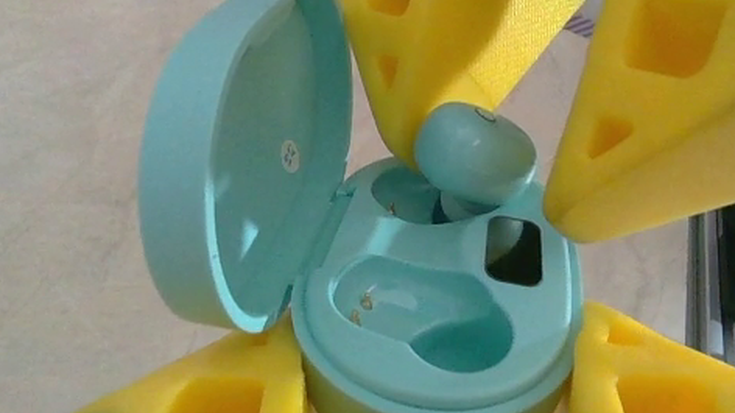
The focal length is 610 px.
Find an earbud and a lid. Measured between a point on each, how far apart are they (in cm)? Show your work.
Earbud: at (477, 155), depth ≈ 9.0 cm
Lid: at (248, 119), depth ≈ 8.1 cm
Gap in the image plane ≈ 3.1 cm
Depth gap = 9.0 − 8.1 = 0.9 cm
Straight-line distance = √(gap in the image plane² + depth gap²) = √(3.1² + 0.9²) = 3.2 cm
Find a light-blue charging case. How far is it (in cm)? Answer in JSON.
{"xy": [251, 204], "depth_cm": 8.4}
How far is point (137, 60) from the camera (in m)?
0.487
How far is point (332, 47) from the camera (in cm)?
10.5
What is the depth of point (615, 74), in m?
0.076
